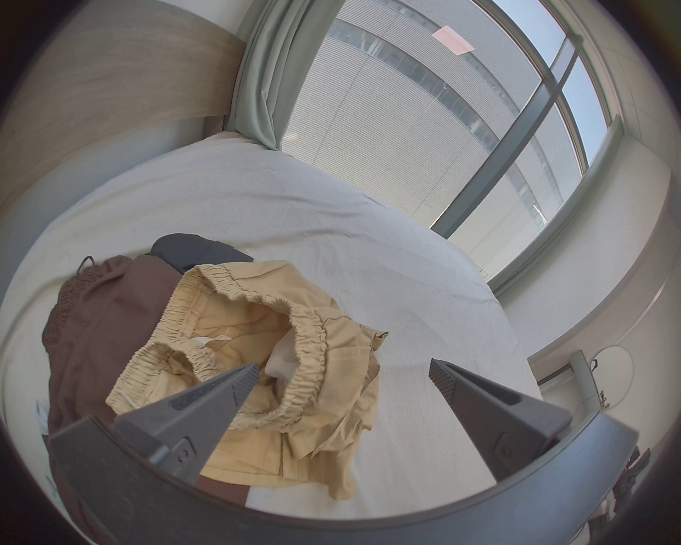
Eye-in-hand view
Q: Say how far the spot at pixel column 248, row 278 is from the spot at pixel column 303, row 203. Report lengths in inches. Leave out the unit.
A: 16.2
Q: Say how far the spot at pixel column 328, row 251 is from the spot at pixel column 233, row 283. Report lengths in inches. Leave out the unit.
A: 11.4
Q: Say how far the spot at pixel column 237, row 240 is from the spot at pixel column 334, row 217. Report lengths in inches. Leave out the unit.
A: 13.2
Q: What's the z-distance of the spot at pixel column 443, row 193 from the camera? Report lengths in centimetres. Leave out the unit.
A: 118.8
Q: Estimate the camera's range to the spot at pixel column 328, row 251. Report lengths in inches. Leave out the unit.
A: 17.4
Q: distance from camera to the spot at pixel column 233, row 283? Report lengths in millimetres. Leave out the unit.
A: 173
